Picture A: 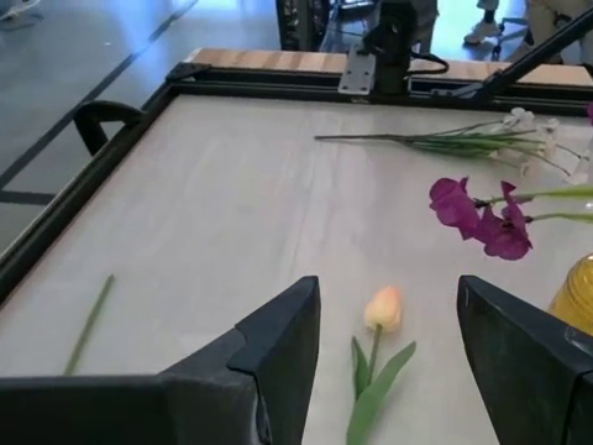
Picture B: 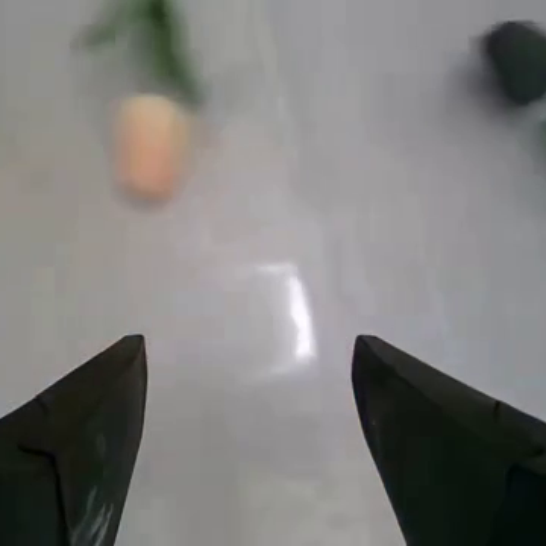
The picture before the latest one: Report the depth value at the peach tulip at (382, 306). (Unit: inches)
Approximately 14.1 inches.
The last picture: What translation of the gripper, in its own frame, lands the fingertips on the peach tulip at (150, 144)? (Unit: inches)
Estimate: 1.4 inches left, 1.3 inches up and 5.4 inches forward.
